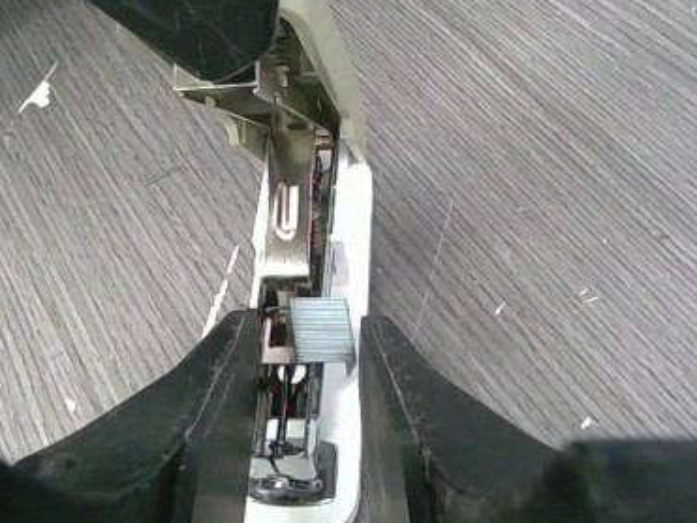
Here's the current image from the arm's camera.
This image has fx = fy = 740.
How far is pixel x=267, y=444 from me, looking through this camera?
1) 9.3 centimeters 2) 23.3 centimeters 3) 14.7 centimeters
3)
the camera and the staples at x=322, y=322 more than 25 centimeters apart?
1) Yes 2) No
2)
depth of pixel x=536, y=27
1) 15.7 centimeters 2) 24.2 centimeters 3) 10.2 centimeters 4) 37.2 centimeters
2)
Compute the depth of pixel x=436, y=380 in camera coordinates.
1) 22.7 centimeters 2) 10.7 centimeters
2)
